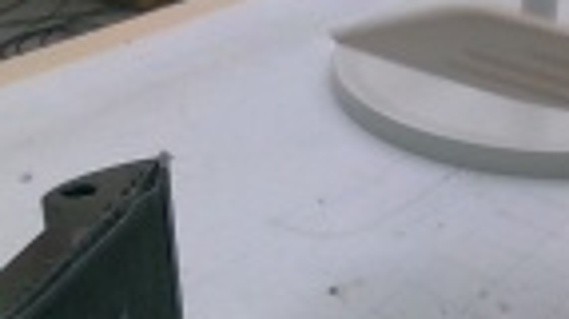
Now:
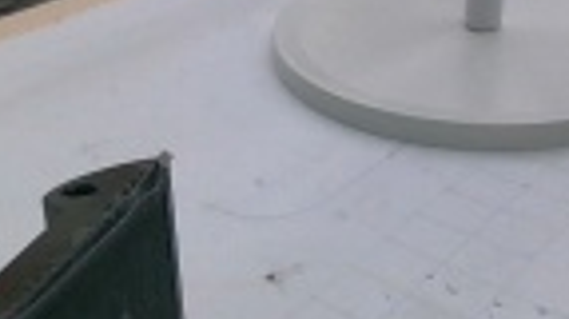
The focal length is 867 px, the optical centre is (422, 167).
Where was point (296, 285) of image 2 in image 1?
[357, 298]
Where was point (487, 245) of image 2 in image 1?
[538, 266]
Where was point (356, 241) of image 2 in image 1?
[413, 259]
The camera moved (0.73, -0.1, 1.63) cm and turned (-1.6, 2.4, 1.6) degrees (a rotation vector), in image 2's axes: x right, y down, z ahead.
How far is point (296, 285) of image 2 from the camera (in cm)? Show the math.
Match in image 1: (357, 298)
Lens distortion: small
Without the rotation = (357, 298) rotated by (1.6, -2.4, -1.6) degrees = (324, 276)
Shift in x = 324 - 296 = 28 px
Pixels from centre = 324 - 422 = -98 px
Depth = (focal length · move right - pixels from centre · move ahead) / shift = (867 · 0.73 - (-98) · 1.63) / 28 = (632.91 - (-159.74)) / 28 = 792.65 / 28 = 28.3 cm
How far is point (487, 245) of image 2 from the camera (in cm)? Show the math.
Match in image 1: (538, 266)
Lens distortion: small
Without the rotation = (538, 266) rotated by (1.6, -2.4, -1.6) degrees = (503, 238)
Shift in x = 503 - 487 = 16 px
Pixels from centre = 503 - 422 = 81 px
Depth = (focal length · move right - pixels from centre · move ahead) / shift = (867 · 0.73 - 81 · 1.63) / 16 = (632.91 - 132.03) / 16 = 500.88 / 16 = 31.3 cm
